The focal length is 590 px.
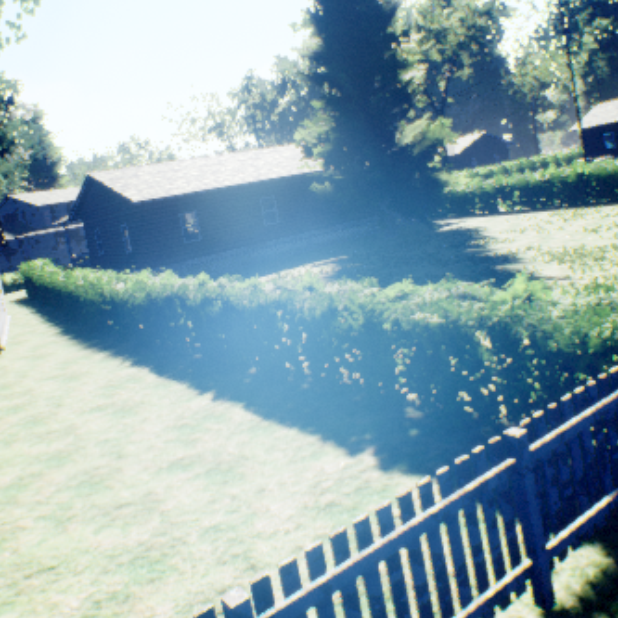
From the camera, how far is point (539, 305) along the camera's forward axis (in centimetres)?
698

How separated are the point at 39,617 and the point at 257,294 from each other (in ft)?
21.4

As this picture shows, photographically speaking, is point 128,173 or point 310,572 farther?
point 128,173

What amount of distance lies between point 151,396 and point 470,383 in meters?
6.96

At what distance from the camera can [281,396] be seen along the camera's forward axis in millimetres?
10897

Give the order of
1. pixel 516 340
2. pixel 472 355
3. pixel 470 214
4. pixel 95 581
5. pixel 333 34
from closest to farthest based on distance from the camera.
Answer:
pixel 95 581 < pixel 516 340 < pixel 472 355 < pixel 333 34 < pixel 470 214

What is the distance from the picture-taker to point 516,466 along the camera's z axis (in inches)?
194

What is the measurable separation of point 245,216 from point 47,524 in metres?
25.6

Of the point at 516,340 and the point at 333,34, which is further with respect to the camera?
the point at 333,34

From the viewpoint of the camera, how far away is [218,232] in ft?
102

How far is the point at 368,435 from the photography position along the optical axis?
28.6 feet

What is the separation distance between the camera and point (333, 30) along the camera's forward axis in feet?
93.9

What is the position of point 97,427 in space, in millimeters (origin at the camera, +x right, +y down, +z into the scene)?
(-3873, 2097, 10867)

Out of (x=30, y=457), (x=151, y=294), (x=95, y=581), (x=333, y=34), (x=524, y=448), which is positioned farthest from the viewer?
(x=333, y=34)

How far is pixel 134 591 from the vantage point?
609 centimetres

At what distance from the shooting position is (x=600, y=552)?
18.6 ft

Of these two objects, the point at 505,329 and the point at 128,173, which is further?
the point at 128,173

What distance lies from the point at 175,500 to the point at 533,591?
169 inches

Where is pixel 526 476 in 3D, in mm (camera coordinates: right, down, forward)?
(1621, 1222, 4913)

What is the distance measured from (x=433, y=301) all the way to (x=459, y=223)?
2809cm

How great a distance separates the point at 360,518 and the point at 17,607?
414 centimetres

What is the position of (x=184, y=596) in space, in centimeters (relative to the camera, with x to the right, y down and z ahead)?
(-119, 264, 590)

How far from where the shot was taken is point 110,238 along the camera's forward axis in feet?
108
